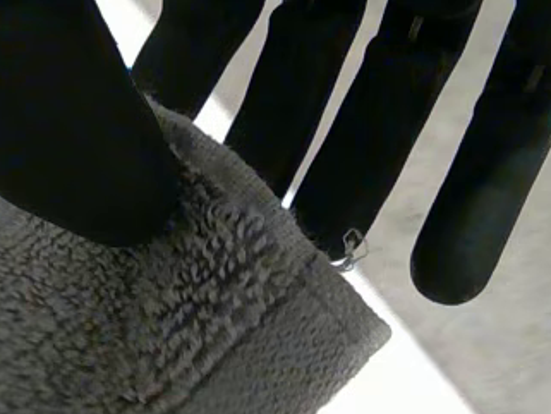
- depth reading for the spot at (x=500, y=30): 0.59 m
- the spot at (x=534, y=311) distance from viewpoint: 0.59 m
- depth at the spot at (x=546, y=224): 0.58 m
- depth at the spot at (x=380, y=287): 0.66 m
- 3D dist the spot at (x=517, y=255) to the spot at (x=448, y=358): 0.12 m
- camera-to-spot at (x=448, y=98) distance: 0.62 m
- the spot at (x=448, y=358) depth value: 0.63 m
